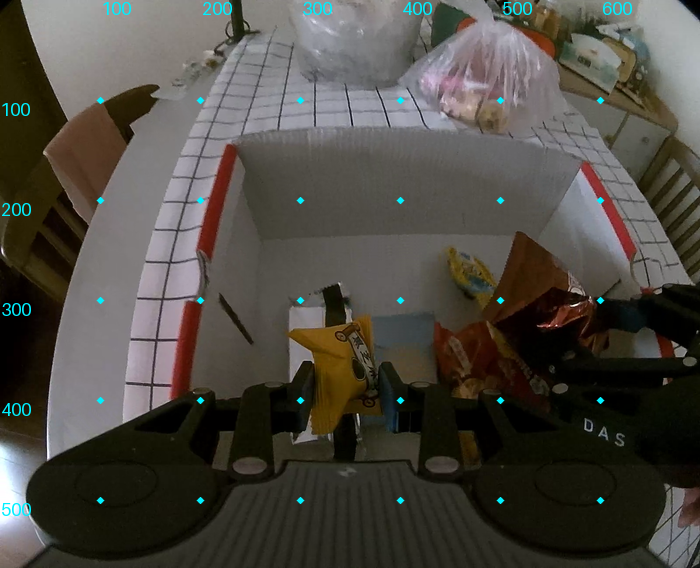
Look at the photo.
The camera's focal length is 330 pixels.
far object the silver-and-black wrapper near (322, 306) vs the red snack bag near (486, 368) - The silver-and-black wrapper.
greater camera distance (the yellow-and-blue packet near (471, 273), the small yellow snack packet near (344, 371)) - The yellow-and-blue packet.
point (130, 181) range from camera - 0.336 metres.
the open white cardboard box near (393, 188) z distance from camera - 0.240 metres.
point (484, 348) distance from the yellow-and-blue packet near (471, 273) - 0.070 metres.
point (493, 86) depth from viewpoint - 0.331 metres.
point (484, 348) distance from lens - 0.198 metres.
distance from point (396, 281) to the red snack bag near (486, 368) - 0.104 metres.
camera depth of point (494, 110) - 0.355 metres.
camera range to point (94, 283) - 0.265 metres.
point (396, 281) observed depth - 0.264 metres.
